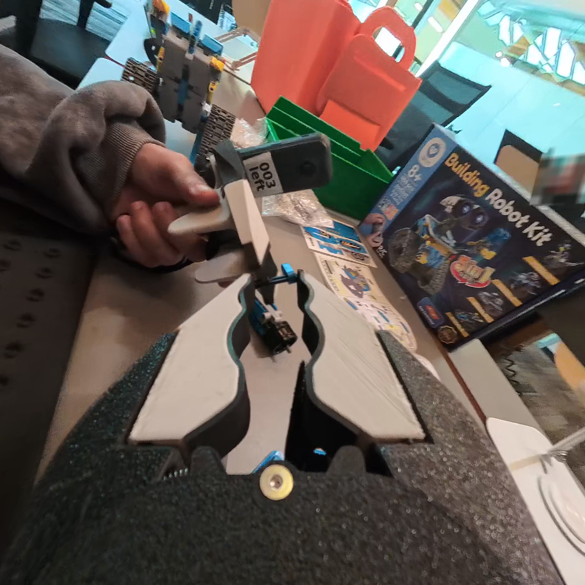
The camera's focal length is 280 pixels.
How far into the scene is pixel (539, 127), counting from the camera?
145.6 inches

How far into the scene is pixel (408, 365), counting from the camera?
3.2 inches

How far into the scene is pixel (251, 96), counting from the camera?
35.3 inches

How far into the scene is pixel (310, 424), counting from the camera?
2.9 inches

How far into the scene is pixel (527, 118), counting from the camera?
150.1 inches

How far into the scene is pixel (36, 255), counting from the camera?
7.9 inches

